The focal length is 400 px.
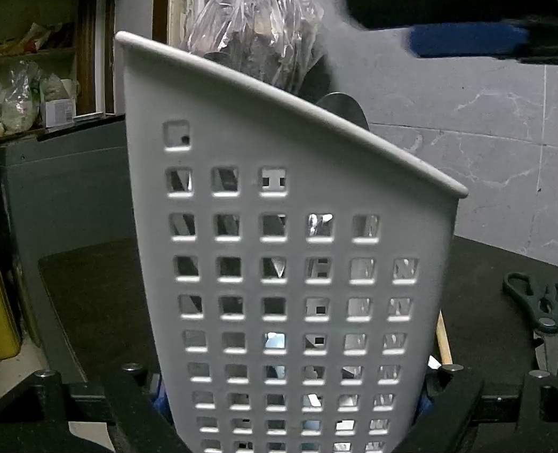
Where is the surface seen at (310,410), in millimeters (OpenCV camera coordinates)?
(8, 49, 101)

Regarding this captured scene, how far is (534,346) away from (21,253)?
1102 millimetres

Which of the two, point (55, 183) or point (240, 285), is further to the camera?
point (55, 183)

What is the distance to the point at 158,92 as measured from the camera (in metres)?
0.080

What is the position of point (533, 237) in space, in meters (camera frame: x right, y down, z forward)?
(0.318, 0.010, 0.435)

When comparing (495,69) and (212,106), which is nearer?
(212,106)

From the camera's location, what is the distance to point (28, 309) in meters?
1.059

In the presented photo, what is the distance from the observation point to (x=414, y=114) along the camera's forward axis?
540 millimetres

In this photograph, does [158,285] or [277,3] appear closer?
[158,285]

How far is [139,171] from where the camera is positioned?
3.33 inches

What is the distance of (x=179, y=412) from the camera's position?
101 millimetres

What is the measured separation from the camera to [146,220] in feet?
0.288

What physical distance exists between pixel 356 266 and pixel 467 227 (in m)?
0.480

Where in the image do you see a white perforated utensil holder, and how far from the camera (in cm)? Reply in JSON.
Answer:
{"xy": [300, 271], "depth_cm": 9.0}

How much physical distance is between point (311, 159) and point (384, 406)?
0.068 m

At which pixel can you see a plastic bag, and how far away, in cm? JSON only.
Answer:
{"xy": [257, 20], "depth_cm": 51.1}

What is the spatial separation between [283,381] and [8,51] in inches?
77.57

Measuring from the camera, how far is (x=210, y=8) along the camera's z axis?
52.2 cm

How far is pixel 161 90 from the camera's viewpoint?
0.079m

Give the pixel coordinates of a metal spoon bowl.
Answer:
(342, 108)
